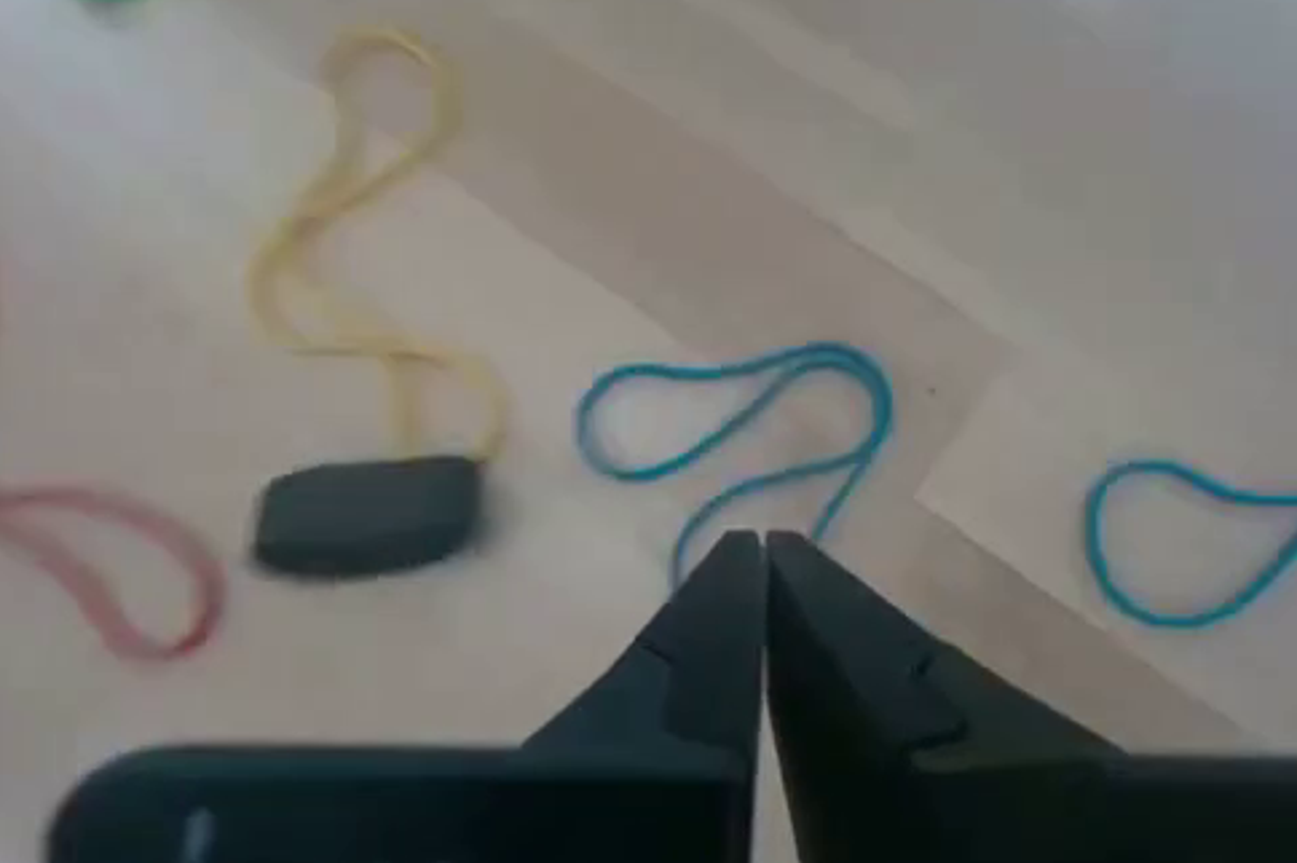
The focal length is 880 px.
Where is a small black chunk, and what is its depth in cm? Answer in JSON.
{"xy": [365, 518], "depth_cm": 19.6}
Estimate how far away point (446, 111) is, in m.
0.240
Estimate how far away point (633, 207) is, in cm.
23.0
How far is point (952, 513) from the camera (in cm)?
20.7
